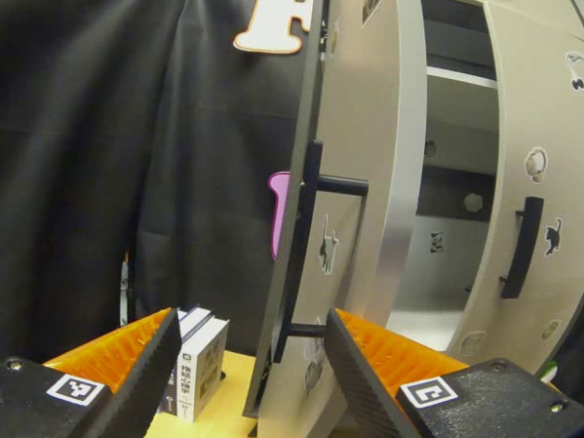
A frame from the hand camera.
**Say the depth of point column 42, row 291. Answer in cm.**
40.1 centimeters

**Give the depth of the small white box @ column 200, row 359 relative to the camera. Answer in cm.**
46.5 centimeters

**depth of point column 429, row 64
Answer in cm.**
56.2 centimeters

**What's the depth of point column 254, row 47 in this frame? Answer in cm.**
65.0 centimeters

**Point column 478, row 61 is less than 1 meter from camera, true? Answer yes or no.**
yes

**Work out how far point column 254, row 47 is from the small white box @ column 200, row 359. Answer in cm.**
77.3 centimeters

